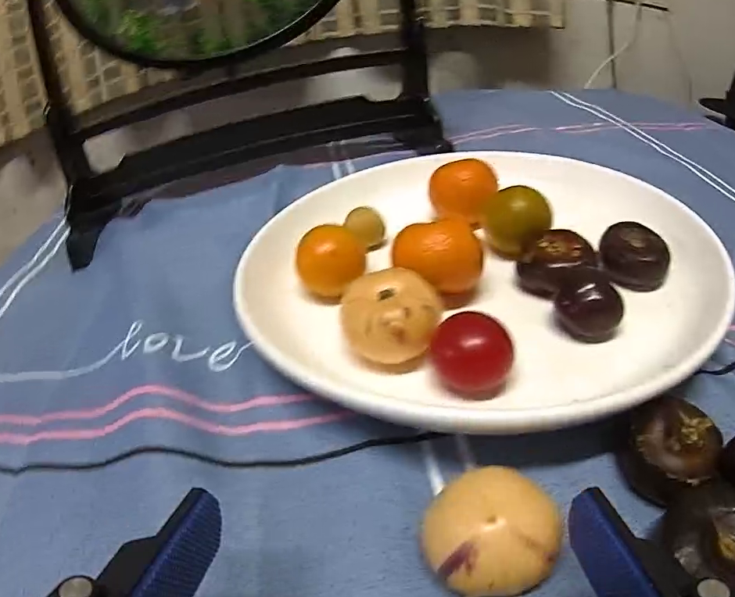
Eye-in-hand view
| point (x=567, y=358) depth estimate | 8 inches |
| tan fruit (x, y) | (x=492, y=533) |
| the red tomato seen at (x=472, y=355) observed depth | 7 inches |
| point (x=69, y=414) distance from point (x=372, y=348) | 6 inches |
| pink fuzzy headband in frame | No |
